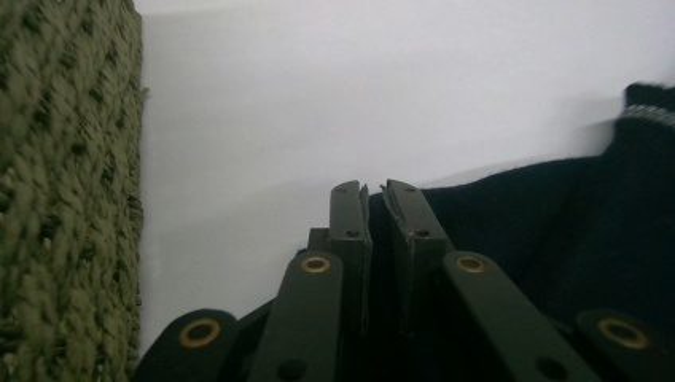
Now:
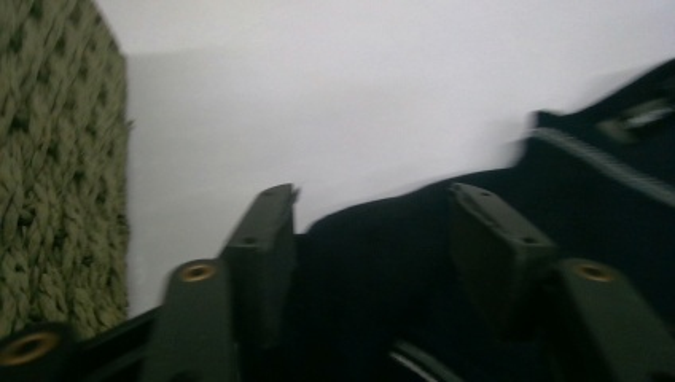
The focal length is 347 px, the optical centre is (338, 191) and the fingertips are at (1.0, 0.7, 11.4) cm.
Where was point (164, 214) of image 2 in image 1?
[182, 196]
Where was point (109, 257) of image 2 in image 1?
[116, 248]
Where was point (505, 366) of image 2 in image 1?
out of view
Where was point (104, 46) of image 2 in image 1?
[114, 3]
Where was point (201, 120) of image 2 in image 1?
[223, 89]
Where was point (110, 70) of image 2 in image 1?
[121, 30]
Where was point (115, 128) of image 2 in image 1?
[126, 95]
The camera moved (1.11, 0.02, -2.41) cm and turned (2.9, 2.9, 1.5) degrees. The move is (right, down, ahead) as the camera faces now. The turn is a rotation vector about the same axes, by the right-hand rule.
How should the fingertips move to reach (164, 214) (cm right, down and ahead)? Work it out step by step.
Match in image 1: (182, 196)
Lens distortion: small
Corrected for the turn = (182, 196) rotated by (-2.9, -2.9, -1.5) degrees = (160, 218)
Disparity in x = 160 - 164 = -4 px, too small to triangulate
Depth ~ 15.0 cm
Right of the camera = (x - centre x) * depth / focal length = (164 - 338) * 15.0 / 347 = -7.5 cm
Down from the camera = (y - centre y) * depth / focal length = (214 - 191) * 15.0 / 347 = 1.0 cm
Offset = (right, down, depth) - fingertips = (-7.5, 1.0, 15.0) - (1.0, 0.7, 11.4) = (-8.5, 0.3, 3.6) cm
Would closing now pinch that exact spot? no
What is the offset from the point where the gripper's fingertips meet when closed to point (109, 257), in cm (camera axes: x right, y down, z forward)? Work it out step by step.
Match in image 1: (116, 248)
Lens distortion: small
Corrected for the turn = (116, 248) rotated by (-2.9, -2.9, -1.5) degrees = (90, 275)
Disparity in x = 90 - 109 = -19 px
Pixels from centre = 90 - 338 = -248 px
Depth = (focal length * move right - pixels from centre * move ahead) / disparity = (347 * 1.11 - (-248) * (-2.41)) / (-19) = (385.17 - 597.68) / (-19) = -212.51 / (-19) = 11.2 cm
Right of the camera = (x - centre x) * depth / focal length = (109 - 338) * 11.2 / 347 = -7.4 cm
Down from the camera = (y - centre y) * depth / focal length = (257 - 191) * 11.2 / 347 = 2.1 cm
Offset = (right, down, depth) - fingertips = (-7.4, 2.1, 11.2) - (1.0, 0.7, 11.4) = (-8.4, 1.4, -0.2) cm
Would closing now pinch that exact spot? no
